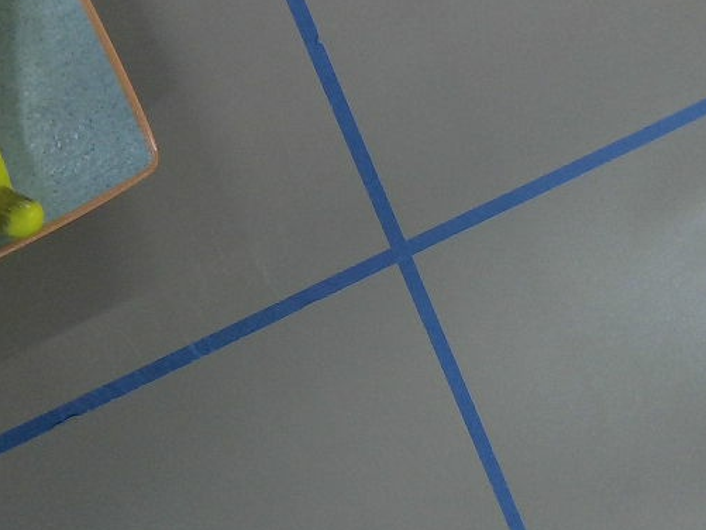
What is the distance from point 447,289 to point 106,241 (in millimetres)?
206

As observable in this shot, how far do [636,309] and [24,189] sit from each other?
379 mm

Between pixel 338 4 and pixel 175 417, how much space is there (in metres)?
0.260

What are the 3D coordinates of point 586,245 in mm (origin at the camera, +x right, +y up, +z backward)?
(153, 12, -433)

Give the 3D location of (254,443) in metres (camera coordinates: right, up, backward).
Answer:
(-0.060, -0.108, -0.393)

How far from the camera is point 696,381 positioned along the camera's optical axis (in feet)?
1.517

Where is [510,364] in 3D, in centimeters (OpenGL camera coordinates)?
(10.3, -6.5, -42.8)

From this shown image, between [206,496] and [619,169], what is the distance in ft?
1.095

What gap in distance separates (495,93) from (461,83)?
0.023 metres

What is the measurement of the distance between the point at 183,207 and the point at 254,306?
0.070 meters

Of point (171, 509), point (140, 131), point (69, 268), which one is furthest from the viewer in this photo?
point (171, 509)

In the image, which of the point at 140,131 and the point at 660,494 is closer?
the point at 140,131

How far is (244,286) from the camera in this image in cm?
38.3

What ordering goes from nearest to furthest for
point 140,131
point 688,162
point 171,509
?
1. point 140,131
2. point 171,509
3. point 688,162

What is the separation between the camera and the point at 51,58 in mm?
303

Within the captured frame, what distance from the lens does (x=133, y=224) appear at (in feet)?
1.200

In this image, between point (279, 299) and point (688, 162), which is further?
point (688, 162)

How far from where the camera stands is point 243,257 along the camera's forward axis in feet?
1.252

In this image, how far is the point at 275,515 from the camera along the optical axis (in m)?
0.400

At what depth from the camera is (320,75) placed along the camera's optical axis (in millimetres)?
383

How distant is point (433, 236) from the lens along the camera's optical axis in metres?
0.408

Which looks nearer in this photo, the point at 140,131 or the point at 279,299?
the point at 140,131

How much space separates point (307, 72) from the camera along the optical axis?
1.251 ft
